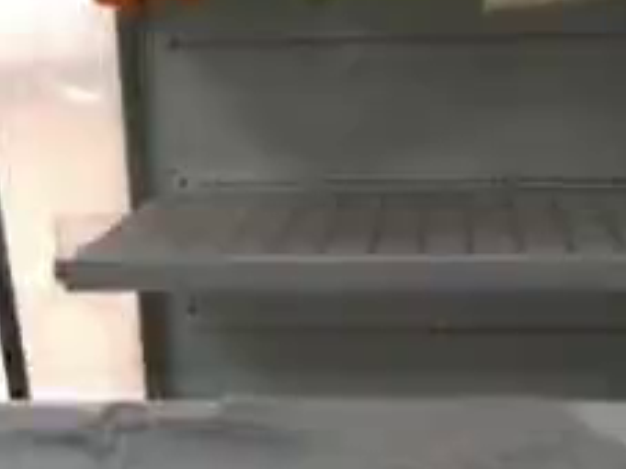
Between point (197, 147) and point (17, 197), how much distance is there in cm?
47.0

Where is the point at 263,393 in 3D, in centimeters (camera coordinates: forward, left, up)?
(145.0, 7.7, -25.2)

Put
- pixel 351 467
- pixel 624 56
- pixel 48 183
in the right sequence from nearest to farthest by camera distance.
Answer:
pixel 351 467 < pixel 624 56 < pixel 48 183

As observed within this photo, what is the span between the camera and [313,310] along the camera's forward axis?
1.411m

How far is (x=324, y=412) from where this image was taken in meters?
0.489

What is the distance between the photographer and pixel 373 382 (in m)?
1.419

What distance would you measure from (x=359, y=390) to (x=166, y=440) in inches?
38.41

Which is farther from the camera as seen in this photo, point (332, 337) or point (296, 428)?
point (332, 337)

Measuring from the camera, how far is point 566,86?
4.303ft

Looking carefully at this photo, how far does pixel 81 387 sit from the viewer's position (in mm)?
1757

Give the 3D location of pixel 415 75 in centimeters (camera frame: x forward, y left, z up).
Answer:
(134.0, -14.9, 22.5)

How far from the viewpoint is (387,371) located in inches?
55.55

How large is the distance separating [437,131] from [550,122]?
0.539 feet

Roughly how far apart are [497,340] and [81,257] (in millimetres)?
627

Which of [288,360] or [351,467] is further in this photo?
[288,360]

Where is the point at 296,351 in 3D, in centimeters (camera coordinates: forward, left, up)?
(142.9, 2.4, -18.4)

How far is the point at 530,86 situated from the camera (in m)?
1.319

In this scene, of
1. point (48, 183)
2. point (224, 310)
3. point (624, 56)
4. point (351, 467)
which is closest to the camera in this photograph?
point (351, 467)

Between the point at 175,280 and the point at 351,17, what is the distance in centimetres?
49.5

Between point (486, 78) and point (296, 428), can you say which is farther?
point (486, 78)

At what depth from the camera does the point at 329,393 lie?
1.433m

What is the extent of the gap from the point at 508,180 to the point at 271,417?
935 mm

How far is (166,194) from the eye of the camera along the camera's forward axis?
1410mm
